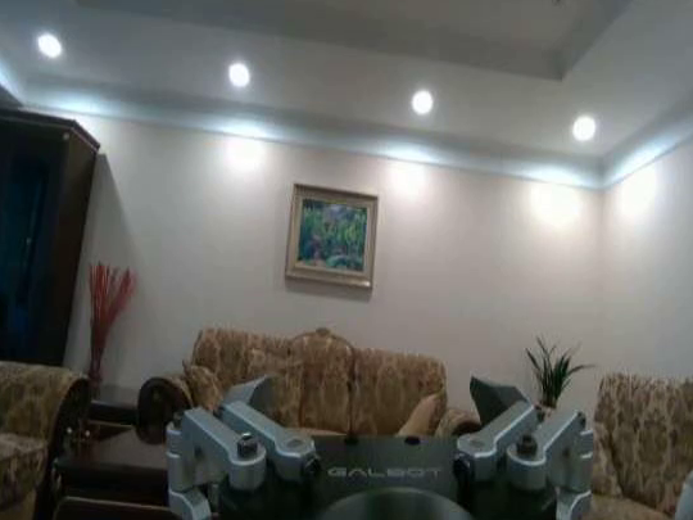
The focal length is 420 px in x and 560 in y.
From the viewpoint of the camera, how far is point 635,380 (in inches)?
88.82

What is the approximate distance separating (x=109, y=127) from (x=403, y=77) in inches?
106.93

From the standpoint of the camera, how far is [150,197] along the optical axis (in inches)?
147.50

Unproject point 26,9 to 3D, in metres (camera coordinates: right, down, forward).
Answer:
(-2.357, -1.382, 3.028)

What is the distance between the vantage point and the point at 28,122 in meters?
3.348

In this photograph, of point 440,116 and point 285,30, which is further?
point 440,116

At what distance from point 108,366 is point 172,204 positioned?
1.168m

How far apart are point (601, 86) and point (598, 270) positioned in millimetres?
1407

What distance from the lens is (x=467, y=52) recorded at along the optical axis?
2.972m

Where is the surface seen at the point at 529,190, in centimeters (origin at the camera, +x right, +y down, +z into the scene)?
(176.3, -50.0, 394.2)

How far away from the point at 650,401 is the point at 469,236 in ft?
6.278

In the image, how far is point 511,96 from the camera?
10.740 feet

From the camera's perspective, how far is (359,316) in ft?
12.140

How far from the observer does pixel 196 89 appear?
146.69 inches

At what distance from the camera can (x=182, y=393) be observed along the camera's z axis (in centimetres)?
268.0

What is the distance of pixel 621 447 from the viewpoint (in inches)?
87.15

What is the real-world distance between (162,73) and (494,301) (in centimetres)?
331.9

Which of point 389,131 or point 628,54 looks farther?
point 389,131

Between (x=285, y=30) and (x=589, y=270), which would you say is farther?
(x=589, y=270)

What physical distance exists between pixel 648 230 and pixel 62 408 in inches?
163.61

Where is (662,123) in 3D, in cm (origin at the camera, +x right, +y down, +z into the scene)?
(252.8, -81.5, 323.4)
